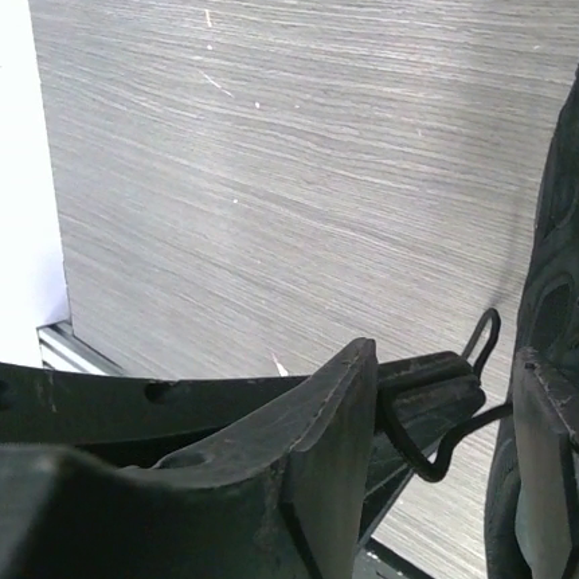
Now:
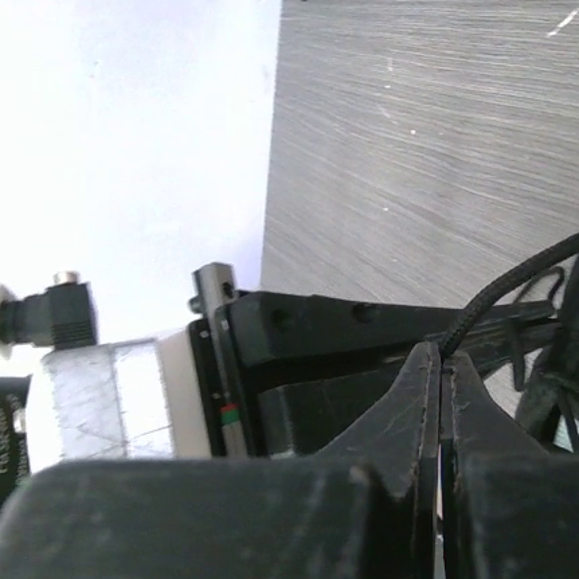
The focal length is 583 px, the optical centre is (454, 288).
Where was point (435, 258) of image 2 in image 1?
[314, 256]
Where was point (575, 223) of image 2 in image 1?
[492, 208]
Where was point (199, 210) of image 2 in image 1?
out of view
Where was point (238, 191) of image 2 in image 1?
[11, 188]
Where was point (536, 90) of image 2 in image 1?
[422, 51]
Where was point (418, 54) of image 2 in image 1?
[248, 5]
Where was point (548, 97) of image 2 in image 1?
[439, 59]
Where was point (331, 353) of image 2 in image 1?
moved
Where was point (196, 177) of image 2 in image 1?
out of view
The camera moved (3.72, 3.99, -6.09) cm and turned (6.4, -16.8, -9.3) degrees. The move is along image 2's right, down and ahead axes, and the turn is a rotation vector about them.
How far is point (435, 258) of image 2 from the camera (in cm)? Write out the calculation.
Match in image 1: (314, 256)
Lens distortion: small
Corrected for the turn = (314, 256) rotated by (-6.4, 16.8, 9.3) degrees = (489, 313)
Disparity in y = 313 - 258 = 55 px
Pixels from centre = 313 - 288 = 25 px
Depth = (focal length * move down - pixels from centre * move ahead) / disparity = (583 * 3.99 - 25 * (-6.09)) / 55 = (2326.17 - (-152.25)) / 55 = 2478.42 / 55 = 45.1 cm
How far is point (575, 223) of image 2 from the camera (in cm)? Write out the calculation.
Match in image 1: (492, 208)
Lens distortion: small
Corrected for the turn = (492, 208) rotated by (-6.4, 16.8, 9.3) degrees = (679, 293)
Disparity in x = 679 - 575 = 104 px
Pixels from centre = 679 - 454 = 225 px
Depth = (focal length * move right - pixels from centre * move ahead) / disparity = (583 * 3.72 - 225 * (-6.09)) / 104 = (2168.76 - (-1370.25)) / 104 = 3539.01 / 104 = 34.0 cm
